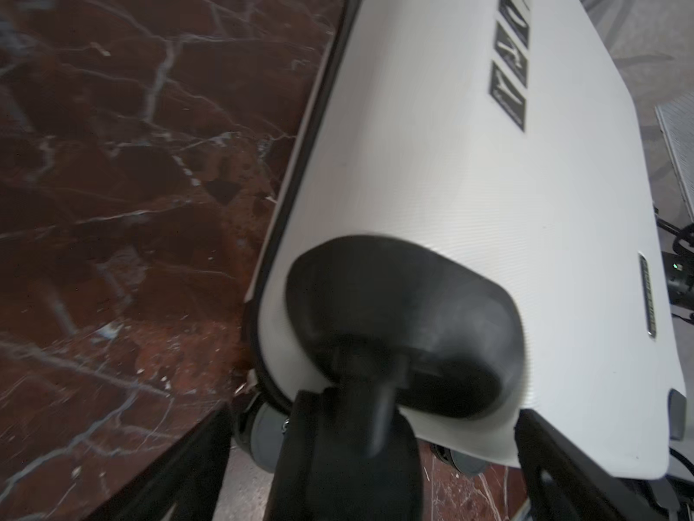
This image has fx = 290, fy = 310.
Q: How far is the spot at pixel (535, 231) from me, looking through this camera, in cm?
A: 11.9
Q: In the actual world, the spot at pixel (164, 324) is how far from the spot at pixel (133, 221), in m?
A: 0.076
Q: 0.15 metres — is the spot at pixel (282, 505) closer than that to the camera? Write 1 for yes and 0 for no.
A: 1
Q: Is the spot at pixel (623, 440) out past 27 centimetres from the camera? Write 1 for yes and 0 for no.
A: 0
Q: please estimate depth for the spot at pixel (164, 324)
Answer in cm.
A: 23.2
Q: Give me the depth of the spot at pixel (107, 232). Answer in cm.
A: 22.7
